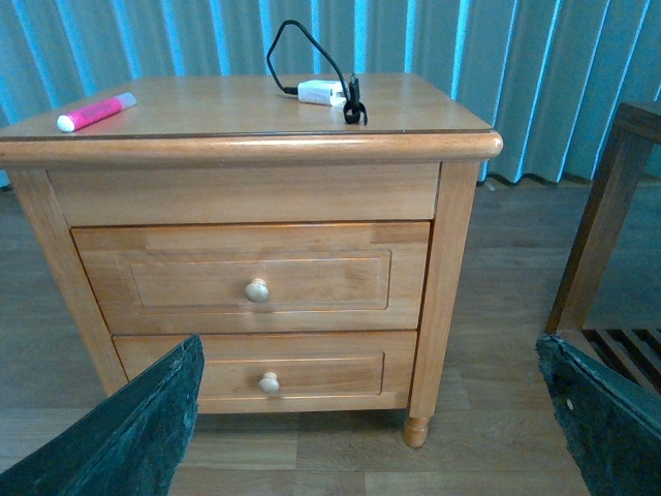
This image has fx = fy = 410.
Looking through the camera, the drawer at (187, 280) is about 45.0 centimeters away.
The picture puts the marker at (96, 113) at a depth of 42.2 centimeters.
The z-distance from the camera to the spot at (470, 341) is 83.6 centimeters.
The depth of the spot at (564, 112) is 131.2 centimeters.
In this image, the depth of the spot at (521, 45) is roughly 122.0 centimeters.
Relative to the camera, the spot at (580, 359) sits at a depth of 8.7 centimeters.
